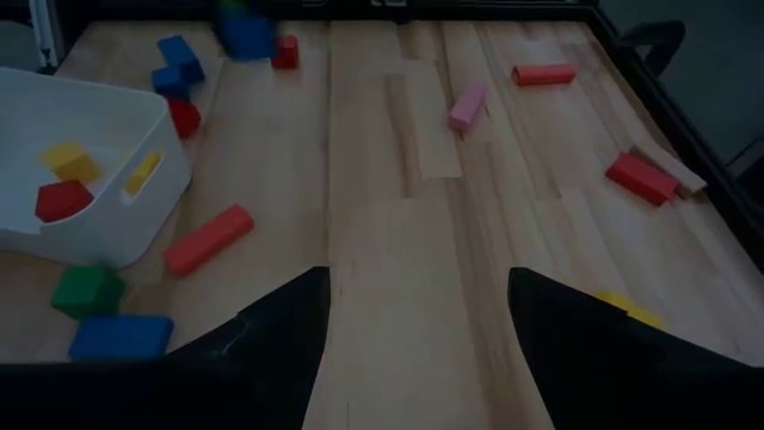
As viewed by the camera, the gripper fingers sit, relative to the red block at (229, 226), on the right.
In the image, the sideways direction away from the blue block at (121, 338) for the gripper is right.
